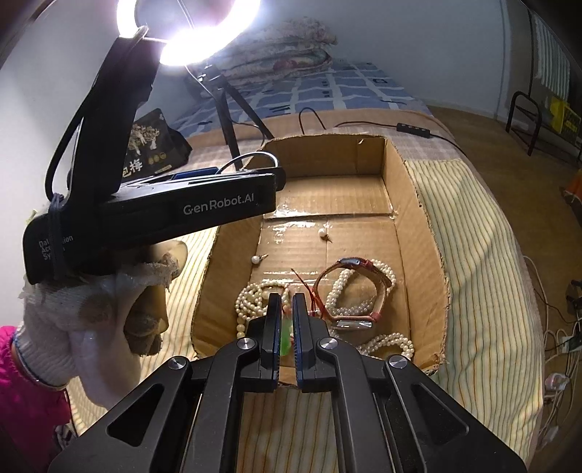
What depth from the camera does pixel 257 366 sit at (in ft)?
0.236

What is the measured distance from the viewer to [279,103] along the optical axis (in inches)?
24.57

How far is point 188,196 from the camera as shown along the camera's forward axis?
80mm

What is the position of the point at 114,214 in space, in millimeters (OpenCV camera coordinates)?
(-61, -10, 61)

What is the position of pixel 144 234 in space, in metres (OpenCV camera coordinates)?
(-0.052, -0.003, 0.071)

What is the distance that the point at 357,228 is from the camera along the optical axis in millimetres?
235

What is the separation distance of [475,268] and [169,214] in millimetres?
263

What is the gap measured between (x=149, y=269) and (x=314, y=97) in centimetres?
72.0

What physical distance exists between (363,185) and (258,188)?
20.7 cm

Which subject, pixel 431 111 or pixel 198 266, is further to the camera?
pixel 431 111

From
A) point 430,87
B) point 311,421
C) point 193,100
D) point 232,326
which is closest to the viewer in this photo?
point 311,421

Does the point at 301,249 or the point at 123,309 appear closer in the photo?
the point at 123,309

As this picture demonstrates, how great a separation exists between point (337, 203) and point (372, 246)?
0.070 m

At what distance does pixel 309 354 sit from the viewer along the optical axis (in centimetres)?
7.6

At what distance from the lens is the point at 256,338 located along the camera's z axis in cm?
8.6

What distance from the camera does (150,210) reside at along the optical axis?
7.1cm

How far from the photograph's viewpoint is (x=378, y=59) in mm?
1019

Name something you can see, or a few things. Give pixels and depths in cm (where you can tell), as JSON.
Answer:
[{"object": "small green pendant", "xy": [286, 338]}, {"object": "pink-strapped watch", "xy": [358, 291], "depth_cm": 19.1}]
